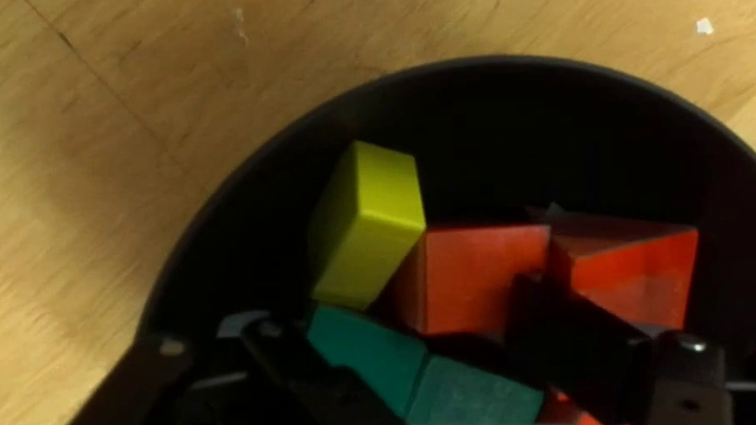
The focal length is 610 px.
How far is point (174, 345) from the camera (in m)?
0.11
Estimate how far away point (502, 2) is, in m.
0.19
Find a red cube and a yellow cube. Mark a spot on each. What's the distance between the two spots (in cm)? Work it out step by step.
Red cube: pixel (481, 277), depth ~ 15.5 cm
Yellow cube: pixel (369, 219), depth ~ 13.8 cm
Gap across the image ~ 3.3 cm
Depth gap = 15.5 - 13.8 = 1.7 cm
Distance = sqrt(gap across the image**2 + depth gap**2) = sqrt(3.3**2 + 1.7**2) = 3.7 cm
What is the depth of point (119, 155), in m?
0.19
